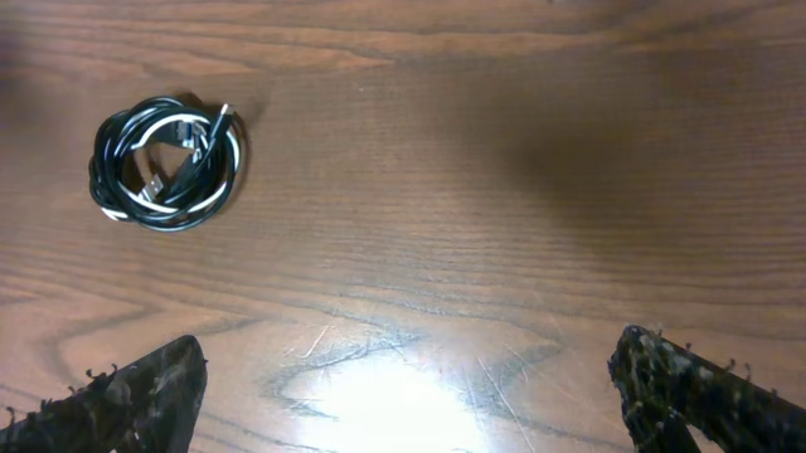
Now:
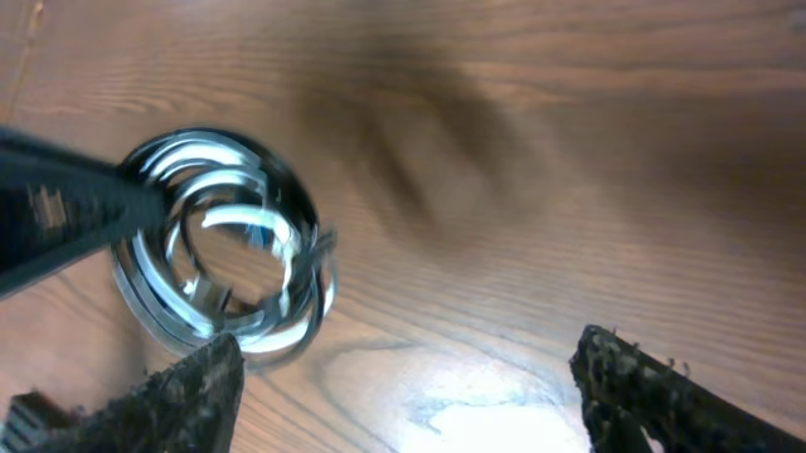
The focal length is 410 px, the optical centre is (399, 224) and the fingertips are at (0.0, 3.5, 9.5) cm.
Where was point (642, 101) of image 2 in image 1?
[443, 62]
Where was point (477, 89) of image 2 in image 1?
[299, 55]
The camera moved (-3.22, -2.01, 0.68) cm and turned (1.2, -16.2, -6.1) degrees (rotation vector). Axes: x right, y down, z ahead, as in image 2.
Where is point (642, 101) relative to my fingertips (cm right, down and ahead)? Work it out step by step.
In image 1: (443, 62)
Lens distortion: small
With the camera's turn undone = (443, 62) rotated by (-1.2, 16.2, 6.1) degrees = (585, 72)
Shift in x = 585 - 642 = -57 px
Pixels from centre = 585 - 399 = 186 px
Depth = (focal length * move right - pixels from centre * move ahead) / shift = (410 * (-3.22) - 186 * 0.68) / (-57) = (-1320.2 - 126.48) / (-57) = -1446.68 / (-57) = 25.4 cm
Right of the camera ≈ 15.3 cm
Down from the camera ≈ -7.7 cm
Offset = (right, down, depth) - fingertips = (15.3, -7.7, 25.4) - (0.0, 3.5, 9.5) = (15.3, -11.2, 15.9) cm
Would closing now pinch that exact spot? no
